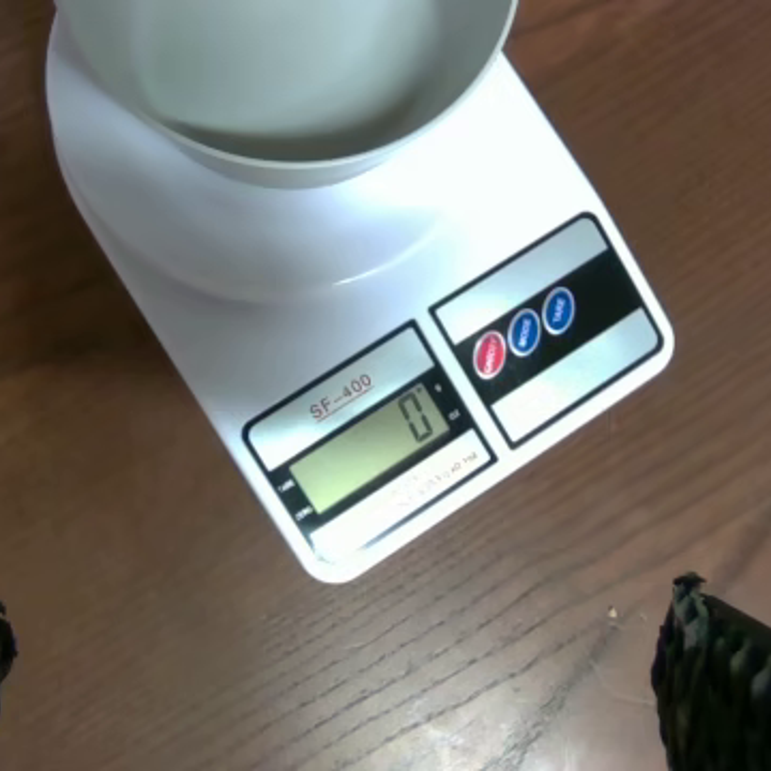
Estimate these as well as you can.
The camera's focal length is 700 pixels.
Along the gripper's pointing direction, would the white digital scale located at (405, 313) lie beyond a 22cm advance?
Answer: No.
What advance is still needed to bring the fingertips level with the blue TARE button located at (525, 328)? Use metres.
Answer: Around 0.149m to go.
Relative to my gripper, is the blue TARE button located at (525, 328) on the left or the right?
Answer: It's right for the blue TARE button located at (525, 328).
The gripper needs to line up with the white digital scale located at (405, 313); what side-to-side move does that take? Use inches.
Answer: Maybe 0.9in right.
